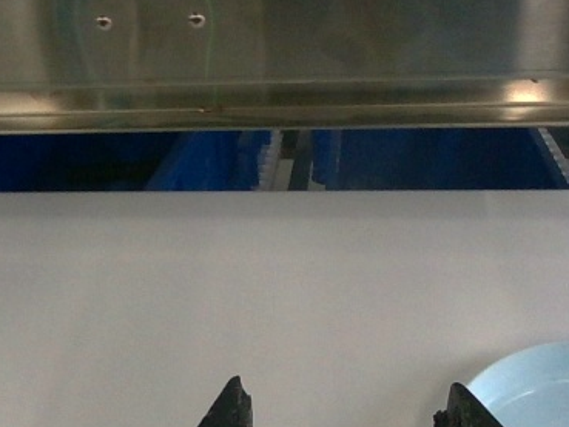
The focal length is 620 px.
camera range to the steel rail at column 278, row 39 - 37.4 cm.
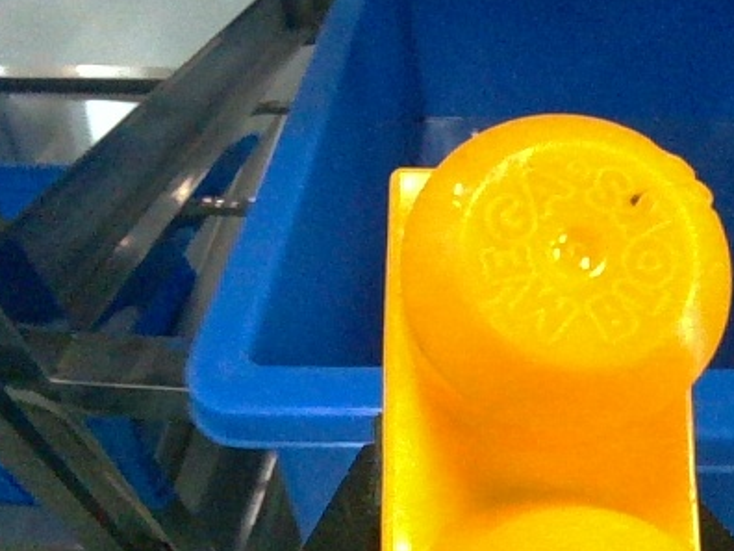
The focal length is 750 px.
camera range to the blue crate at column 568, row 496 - 6.7 cm.
